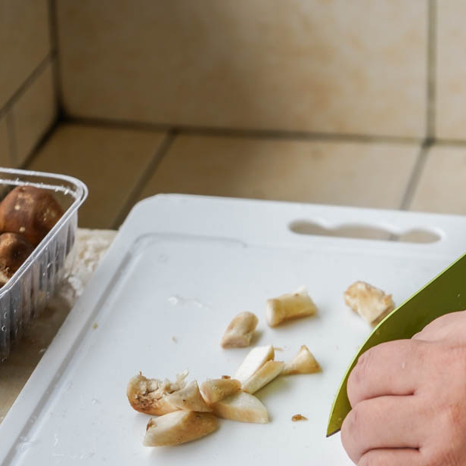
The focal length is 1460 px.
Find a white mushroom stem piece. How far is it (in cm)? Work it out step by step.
Position in the image: (165, 395)
Opposite edges: (128, 392), (203, 399)
Size in the image = √((203 − 128)² + (399 − 392)²) = 75 px
Real size ≈ 4.2 cm
Depth = focal length × real size ÷ size in the image = 1460 × 4.2 ÷ 75 = 81.8 cm
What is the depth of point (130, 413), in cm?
81.1
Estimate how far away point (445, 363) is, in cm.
73.8
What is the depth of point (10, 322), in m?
0.840
